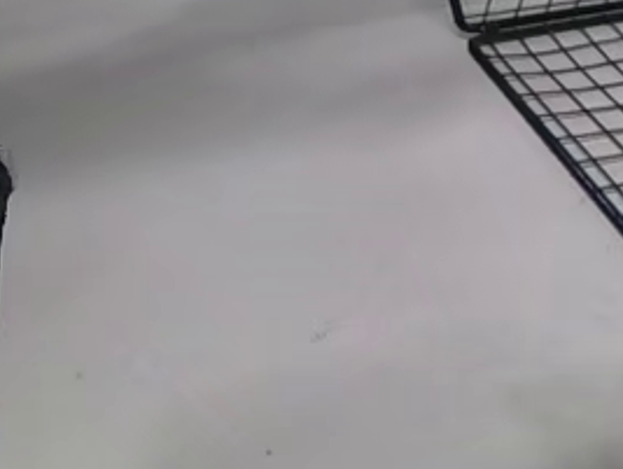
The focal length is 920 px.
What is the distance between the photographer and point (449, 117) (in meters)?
0.301

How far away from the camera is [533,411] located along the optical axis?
0.213 metres

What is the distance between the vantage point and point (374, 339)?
0.754 ft

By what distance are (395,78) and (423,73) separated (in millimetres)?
11

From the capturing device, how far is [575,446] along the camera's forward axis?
0.205 meters

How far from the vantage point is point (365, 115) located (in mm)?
302

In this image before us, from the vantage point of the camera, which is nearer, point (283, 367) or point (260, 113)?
point (283, 367)

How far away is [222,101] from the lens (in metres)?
0.309

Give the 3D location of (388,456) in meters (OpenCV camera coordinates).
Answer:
(0.016, 0.047, 0.203)

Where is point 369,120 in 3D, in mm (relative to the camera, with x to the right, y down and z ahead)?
(19, -38, 301)

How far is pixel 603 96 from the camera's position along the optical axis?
31.1cm

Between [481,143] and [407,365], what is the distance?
3.74 inches

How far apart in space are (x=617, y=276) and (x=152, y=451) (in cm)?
12.7

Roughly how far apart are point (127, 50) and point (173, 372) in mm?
159

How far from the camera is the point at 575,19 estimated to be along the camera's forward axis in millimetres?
348

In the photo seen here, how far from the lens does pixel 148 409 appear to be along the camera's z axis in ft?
0.694

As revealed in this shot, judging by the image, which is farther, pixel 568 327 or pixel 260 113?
pixel 260 113

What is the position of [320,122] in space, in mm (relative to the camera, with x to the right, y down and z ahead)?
(3, -37, 300)

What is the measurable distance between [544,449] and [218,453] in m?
0.069
